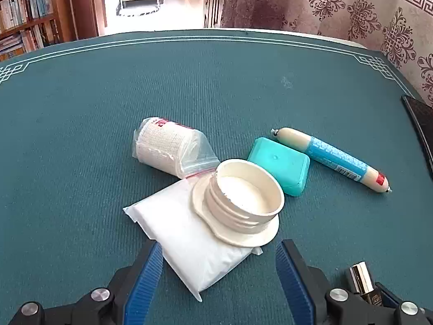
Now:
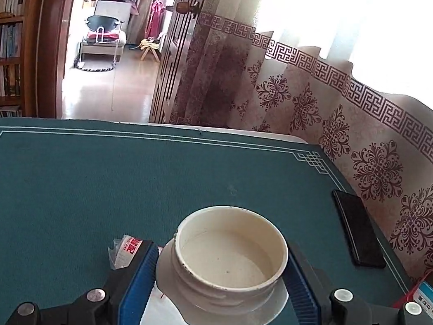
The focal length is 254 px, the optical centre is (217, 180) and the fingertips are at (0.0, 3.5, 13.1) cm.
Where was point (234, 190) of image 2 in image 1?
[289, 83]
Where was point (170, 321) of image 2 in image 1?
[203, 240]
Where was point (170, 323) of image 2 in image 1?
[203, 242]
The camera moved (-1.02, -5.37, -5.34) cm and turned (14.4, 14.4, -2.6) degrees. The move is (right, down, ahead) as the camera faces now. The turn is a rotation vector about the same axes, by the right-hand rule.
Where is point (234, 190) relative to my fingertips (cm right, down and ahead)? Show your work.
In image 1: (289, 83)
Lens distortion: too large to triangulate
Estimated depth ≈ 37.6 cm
Right of the camera = (x - centre x) · depth / focal length = (234 - 217) · 37.6 / 254 = 2.5 cm
Down from the camera = (y - centre y) · depth / focal length = (190 - 180) · 37.6 / 254 = 1.5 cm
From the fingertips = (right, down, depth) - fingertips = (2.5, 1.5, 37.6) - (0.0, 3.5, 13.1) = (2.5, -2.0, 24.5) cm
Would the fingertips close on that exact spot? no
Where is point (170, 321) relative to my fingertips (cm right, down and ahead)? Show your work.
In image 1: (203, 240)
Lens distortion: too large to triangulate
Estimated depth ≈ 19.2 cm
Right of the camera ≈ -4.1 cm
Down from the camera ≈ 12.2 cm
From the fingertips = (right, down, depth) - fingertips = (-4.1, 12.2, 19.2) - (0.0, 3.5, 13.1) = (-4.1, 8.7, 6.1) cm
Would the fingertips close on that exact spot? no
